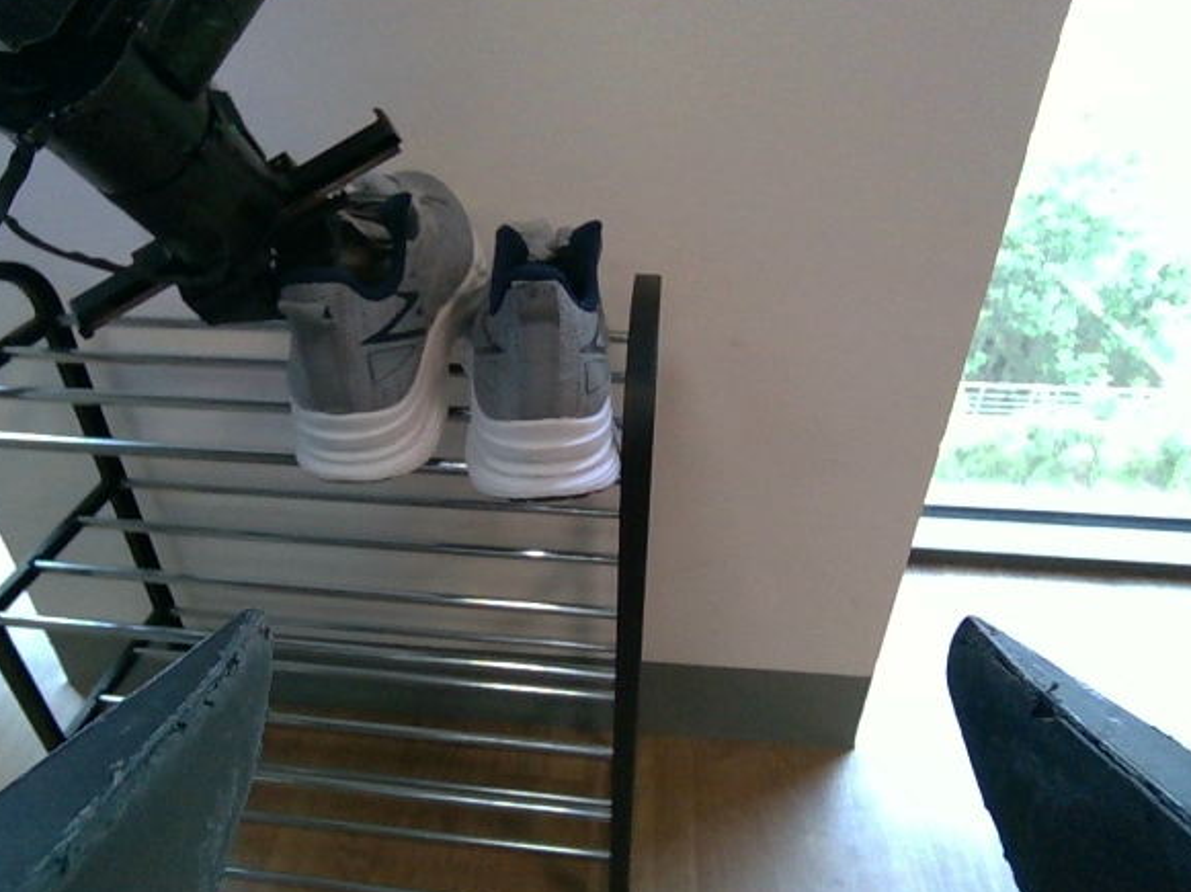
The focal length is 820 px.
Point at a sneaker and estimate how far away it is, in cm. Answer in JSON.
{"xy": [540, 439], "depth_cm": 39.9}
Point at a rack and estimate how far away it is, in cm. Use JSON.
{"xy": [458, 628], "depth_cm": 82.9}
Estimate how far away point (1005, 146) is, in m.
0.527
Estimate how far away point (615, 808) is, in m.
0.613
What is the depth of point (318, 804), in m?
0.860
